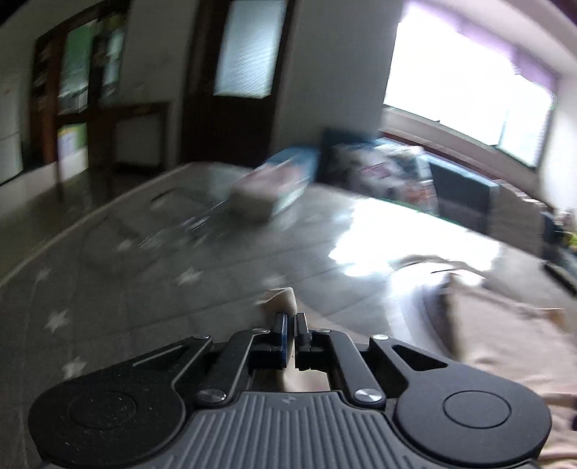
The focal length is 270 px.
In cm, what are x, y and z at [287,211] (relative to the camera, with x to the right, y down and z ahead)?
(-0.6, -7.1, 44.1)

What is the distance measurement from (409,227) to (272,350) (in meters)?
0.473

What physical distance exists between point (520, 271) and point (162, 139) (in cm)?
261.3

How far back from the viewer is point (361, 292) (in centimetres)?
29.5

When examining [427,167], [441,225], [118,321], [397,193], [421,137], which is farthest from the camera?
[421,137]

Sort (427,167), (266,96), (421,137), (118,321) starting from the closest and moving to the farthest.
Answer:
(118,321)
(427,167)
(266,96)
(421,137)

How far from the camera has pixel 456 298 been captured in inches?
12.12

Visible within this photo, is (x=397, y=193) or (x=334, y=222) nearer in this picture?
(x=334, y=222)

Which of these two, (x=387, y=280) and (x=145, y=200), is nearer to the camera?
(x=387, y=280)

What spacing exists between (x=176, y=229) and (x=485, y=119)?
310.9 cm

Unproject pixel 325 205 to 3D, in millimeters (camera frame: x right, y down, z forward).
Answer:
(67, -92, 500)

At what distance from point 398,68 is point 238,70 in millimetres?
1559

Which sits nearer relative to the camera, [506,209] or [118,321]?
[118,321]

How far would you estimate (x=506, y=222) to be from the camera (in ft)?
5.074

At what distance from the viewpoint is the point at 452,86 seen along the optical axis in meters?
1.946

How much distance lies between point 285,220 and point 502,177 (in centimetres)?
286.0

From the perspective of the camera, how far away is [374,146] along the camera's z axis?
5.249 ft

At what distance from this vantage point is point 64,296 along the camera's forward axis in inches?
7.67

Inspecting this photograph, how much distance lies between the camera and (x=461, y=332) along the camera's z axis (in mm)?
254

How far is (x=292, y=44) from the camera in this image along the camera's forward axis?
1.542 m

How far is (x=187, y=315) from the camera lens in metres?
0.220

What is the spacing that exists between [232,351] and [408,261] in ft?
1.165

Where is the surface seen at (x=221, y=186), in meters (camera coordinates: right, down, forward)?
(-0.132, -0.130, 0.487)
